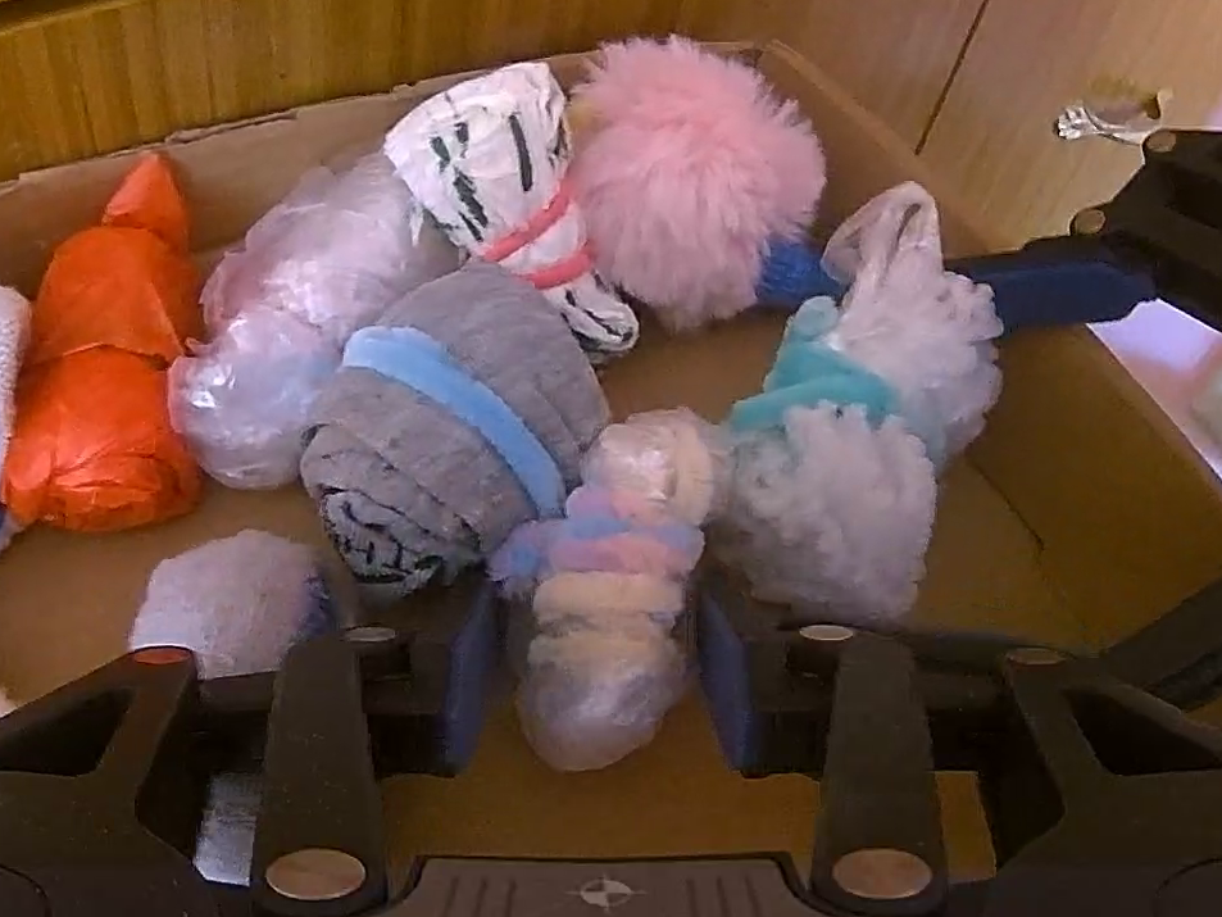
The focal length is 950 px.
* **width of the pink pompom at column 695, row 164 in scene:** 5.0cm.
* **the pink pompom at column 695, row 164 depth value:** 19.0cm.
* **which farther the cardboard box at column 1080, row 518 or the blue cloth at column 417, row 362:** The cardboard box.
